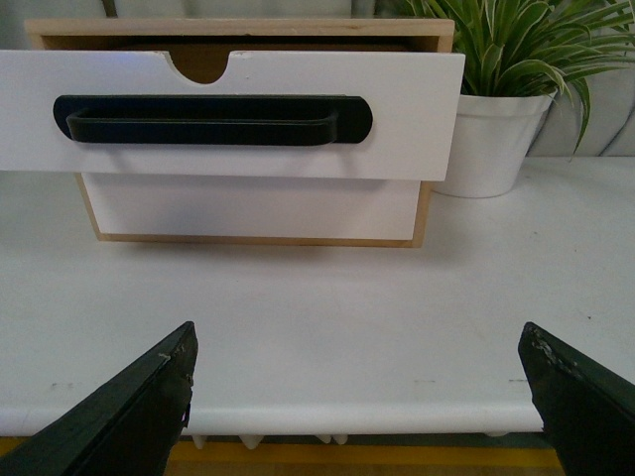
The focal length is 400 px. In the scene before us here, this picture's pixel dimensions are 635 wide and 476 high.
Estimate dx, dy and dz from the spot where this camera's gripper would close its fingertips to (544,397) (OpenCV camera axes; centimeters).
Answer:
(4.4, 1.3, -1.1)

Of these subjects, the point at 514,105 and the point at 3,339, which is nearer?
the point at 3,339

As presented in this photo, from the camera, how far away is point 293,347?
0.296 metres

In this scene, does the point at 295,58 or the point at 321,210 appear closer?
the point at 295,58

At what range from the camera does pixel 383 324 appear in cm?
31.8

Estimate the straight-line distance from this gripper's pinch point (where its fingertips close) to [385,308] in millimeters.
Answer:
241

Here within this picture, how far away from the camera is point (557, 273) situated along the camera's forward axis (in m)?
0.380

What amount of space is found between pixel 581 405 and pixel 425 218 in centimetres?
33.5

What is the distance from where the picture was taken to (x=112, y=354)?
291 millimetres

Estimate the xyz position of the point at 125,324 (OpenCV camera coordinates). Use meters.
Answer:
(-0.155, 0.066, 0.317)

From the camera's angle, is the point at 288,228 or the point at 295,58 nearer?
the point at 295,58

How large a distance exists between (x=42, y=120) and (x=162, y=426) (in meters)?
0.266

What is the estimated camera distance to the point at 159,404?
0.262 ft

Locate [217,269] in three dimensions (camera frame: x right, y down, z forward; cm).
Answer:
(-9.7, 2.5, 38.1)

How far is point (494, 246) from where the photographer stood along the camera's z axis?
0.420m

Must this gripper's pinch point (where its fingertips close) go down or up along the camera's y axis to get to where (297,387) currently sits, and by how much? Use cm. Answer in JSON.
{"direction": "down", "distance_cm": 7.5}

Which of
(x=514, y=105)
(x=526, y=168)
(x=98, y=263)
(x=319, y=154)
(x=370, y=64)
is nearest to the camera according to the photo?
(x=370, y=64)

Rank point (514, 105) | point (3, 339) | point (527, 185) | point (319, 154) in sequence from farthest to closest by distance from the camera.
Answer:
point (527, 185) > point (514, 105) > point (3, 339) > point (319, 154)

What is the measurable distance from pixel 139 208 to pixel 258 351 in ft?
0.685

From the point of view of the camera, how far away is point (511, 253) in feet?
1.342

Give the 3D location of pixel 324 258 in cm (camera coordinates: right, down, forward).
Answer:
(0.7, 1.6, 39.9)

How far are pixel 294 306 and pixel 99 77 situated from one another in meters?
0.217

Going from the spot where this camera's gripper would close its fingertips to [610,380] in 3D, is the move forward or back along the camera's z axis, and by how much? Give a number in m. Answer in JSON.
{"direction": "back", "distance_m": 0.024}

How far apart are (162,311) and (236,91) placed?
7.53 inches

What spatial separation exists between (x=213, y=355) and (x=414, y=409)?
0.476 ft

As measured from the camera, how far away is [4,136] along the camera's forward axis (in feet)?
0.883

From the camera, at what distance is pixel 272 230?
41.2 cm
